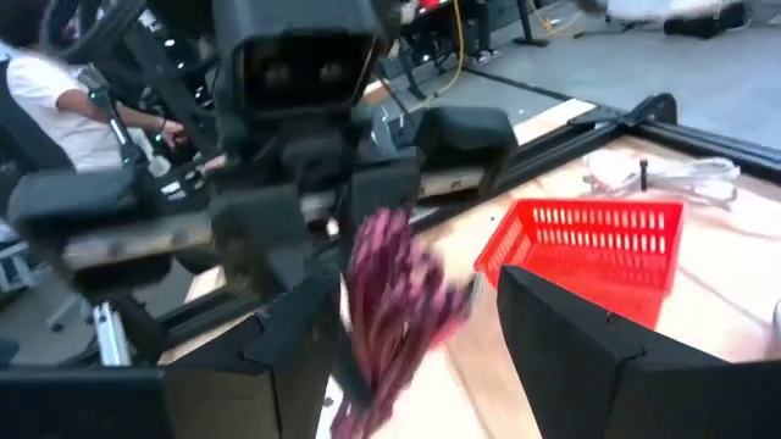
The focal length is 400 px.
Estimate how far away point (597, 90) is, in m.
2.64
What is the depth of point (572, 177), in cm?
51.2
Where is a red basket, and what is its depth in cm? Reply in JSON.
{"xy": [598, 244], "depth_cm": 38.8}
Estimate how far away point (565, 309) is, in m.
0.08
